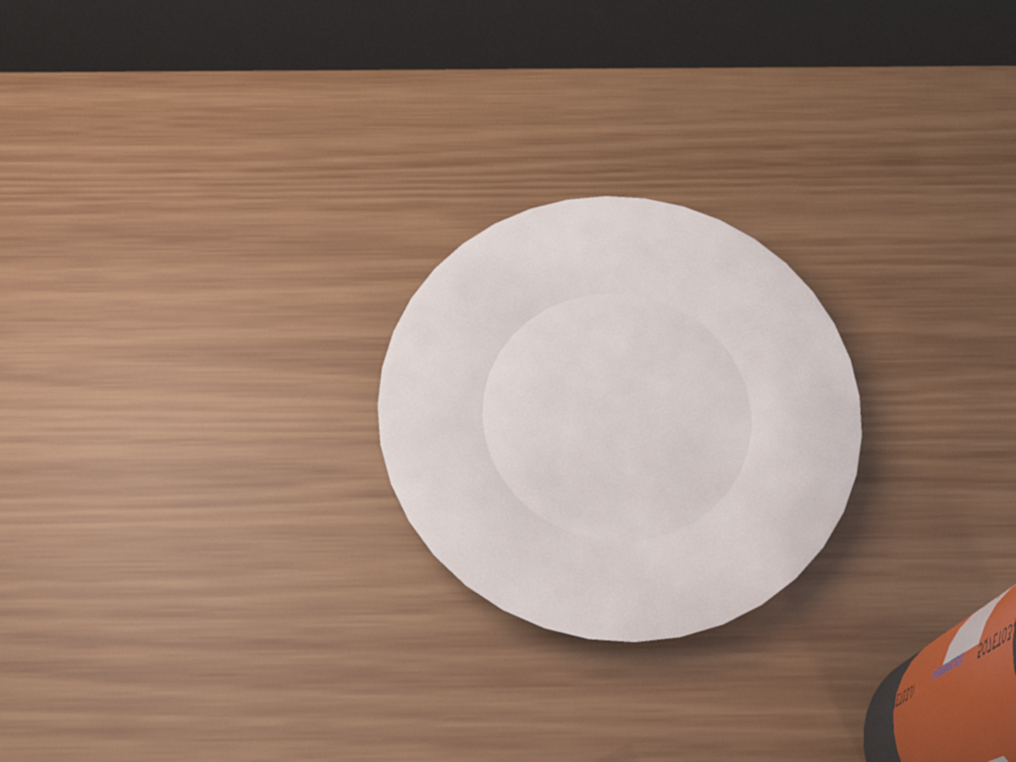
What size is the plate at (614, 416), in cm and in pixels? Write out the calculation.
True span ≈ 19.6 cm
Edge pixels: (390, 342), (848, 495)
Span in the image = √((848 - 390)² + (495 - 342)²) = 483 px
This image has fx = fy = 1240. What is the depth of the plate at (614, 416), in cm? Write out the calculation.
Depth = focal length × true span / span in the image = 1240 × 19.6 / 483 = 50.3 cm
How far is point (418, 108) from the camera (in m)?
0.587
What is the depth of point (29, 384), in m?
0.527
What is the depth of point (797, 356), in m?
0.521
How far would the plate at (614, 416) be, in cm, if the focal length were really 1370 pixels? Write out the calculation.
Depth = focal length × true span / span in the image = 1370 × 19.6 / 483 = 55.6 cm
